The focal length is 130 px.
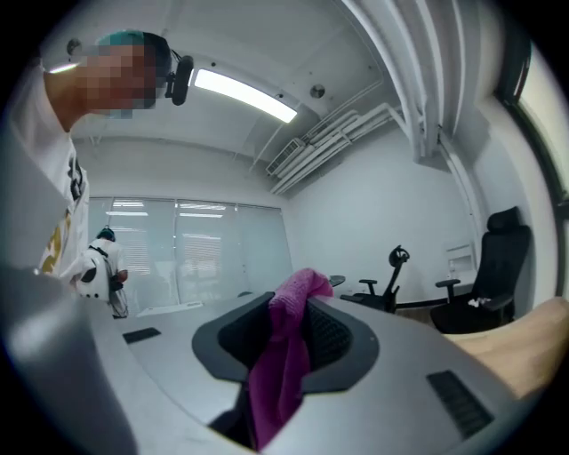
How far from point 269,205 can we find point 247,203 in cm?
51.2

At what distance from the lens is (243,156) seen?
2.790 meters

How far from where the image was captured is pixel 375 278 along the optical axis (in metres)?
1.704

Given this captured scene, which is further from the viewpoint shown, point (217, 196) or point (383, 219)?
point (217, 196)

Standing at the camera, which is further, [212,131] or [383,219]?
[212,131]

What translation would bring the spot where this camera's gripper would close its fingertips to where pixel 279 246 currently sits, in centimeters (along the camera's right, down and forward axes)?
(-16.5, 35.2, 267.9)

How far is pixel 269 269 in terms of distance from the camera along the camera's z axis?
2.505 metres

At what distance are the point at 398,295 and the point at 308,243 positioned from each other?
180.0 centimetres

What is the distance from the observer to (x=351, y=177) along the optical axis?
2051mm

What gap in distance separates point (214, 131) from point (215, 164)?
2.138ft

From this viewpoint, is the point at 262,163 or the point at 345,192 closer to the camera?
the point at 345,192

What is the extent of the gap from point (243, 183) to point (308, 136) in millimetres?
1559

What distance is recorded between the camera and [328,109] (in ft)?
5.480

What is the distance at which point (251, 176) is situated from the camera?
9.207 feet

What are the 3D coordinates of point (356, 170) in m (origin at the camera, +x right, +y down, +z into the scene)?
(1.130, -0.949, 1.989)

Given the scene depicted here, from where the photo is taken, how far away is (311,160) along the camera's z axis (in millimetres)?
2243

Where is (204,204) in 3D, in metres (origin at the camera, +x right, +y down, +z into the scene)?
(-1.446, -0.393, 2.109)

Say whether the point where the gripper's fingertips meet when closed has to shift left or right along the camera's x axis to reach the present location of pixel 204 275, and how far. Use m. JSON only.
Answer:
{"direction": "left", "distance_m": 1.278}

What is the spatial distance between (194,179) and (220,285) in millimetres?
1890

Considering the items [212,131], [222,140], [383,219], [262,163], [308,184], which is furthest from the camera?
[262,163]

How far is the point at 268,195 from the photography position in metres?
2.941

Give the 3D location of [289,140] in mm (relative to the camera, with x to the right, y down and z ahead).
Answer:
(30, -1710, 2382)

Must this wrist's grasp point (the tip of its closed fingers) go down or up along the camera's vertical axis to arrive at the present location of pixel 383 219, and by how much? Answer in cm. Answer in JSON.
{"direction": "up", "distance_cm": 15.8}

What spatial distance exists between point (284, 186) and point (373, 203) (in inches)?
70.09

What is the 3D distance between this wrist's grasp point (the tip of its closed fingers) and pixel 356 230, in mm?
2154

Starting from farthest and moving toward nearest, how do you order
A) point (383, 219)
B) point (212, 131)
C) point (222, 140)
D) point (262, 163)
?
point (262, 163) > point (222, 140) > point (212, 131) > point (383, 219)

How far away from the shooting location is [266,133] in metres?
2.177
